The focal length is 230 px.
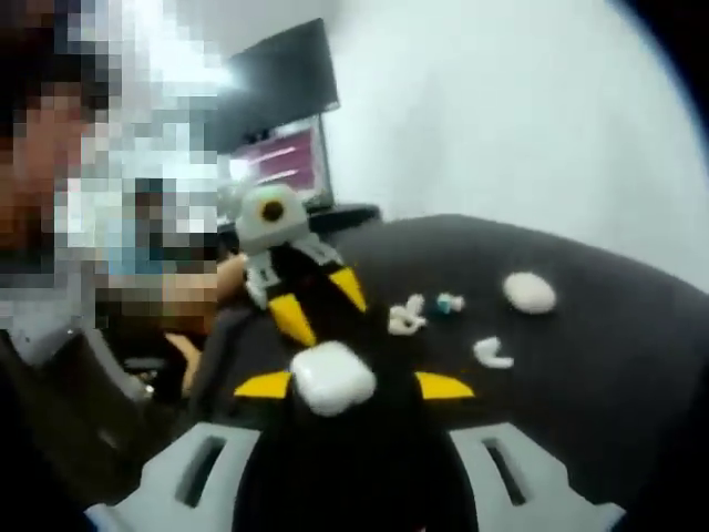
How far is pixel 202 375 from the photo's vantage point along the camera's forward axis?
16.1cm

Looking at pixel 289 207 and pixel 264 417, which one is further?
pixel 289 207

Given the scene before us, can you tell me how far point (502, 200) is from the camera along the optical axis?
558 millimetres

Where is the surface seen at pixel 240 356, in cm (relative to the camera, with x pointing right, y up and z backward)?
(-10.4, -8.2, -18.7)

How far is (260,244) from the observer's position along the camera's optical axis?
9.36 inches

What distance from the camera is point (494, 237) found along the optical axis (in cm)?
43.9

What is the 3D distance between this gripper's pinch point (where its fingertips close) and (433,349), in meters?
0.07

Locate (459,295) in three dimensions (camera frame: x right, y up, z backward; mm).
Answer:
(116, -31, -243)

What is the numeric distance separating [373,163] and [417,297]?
47.96 inches

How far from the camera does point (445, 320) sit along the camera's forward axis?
202 millimetres

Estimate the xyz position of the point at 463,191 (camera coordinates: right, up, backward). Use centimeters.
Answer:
(36.7, 25.8, -70.3)

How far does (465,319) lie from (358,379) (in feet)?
0.42

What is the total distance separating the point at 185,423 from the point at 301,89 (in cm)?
79.0

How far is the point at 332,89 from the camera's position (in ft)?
1.73

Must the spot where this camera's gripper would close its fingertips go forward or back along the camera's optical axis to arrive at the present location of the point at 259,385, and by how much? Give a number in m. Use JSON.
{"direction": "back", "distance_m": 0.037}

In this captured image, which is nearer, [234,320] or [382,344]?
[382,344]

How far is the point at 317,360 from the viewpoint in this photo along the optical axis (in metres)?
0.13

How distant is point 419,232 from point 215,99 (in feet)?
2.99

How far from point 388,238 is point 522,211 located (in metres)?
0.38

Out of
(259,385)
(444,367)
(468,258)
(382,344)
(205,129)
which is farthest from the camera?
(205,129)

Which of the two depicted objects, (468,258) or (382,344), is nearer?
(382,344)

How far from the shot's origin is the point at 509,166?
493mm

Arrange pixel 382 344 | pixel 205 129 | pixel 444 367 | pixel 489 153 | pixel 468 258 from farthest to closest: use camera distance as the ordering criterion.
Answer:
pixel 205 129 → pixel 489 153 → pixel 468 258 → pixel 382 344 → pixel 444 367

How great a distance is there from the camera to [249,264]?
23.1 centimetres

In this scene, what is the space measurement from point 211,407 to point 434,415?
0.16m

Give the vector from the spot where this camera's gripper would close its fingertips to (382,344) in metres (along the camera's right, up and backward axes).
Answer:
(0.012, -0.008, -0.060)

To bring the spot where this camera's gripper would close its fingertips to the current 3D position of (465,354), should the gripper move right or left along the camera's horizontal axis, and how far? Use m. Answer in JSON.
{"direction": "right", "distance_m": 0.073}
